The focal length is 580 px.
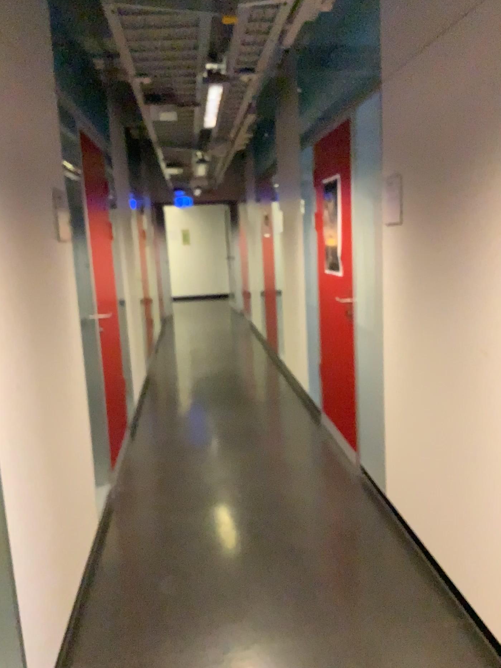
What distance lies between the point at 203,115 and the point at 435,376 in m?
2.49

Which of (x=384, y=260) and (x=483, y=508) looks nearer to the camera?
(x=483, y=508)

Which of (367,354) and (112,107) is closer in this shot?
(367,354)

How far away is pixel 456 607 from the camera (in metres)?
2.28

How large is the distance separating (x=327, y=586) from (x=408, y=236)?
60.3 inches

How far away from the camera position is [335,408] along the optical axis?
4027 mm

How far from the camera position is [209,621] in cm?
227

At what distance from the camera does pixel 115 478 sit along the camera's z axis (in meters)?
3.54

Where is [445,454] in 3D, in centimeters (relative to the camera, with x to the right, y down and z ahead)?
(77, 47, 228)

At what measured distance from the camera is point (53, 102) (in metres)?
2.44

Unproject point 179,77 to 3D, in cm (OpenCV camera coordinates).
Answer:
(-36, -129, 292)

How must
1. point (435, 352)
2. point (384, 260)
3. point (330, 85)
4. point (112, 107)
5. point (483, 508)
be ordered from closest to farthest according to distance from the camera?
point (483, 508), point (435, 352), point (384, 260), point (330, 85), point (112, 107)

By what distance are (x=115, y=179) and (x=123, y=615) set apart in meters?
2.89

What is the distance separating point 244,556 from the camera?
2701 millimetres

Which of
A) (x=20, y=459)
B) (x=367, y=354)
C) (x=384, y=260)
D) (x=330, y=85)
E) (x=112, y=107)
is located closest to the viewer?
(x=20, y=459)

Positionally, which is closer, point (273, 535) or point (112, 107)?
point (273, 535)

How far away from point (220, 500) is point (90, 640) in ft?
3.93

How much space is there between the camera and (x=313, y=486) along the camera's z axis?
341 cm

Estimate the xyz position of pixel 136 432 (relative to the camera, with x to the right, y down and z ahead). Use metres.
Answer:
(-0.87, 0.76, 4.45)

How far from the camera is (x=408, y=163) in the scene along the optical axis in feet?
8.15

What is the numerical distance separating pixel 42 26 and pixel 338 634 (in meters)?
2.68

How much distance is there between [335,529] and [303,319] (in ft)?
7.30

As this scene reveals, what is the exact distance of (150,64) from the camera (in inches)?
108
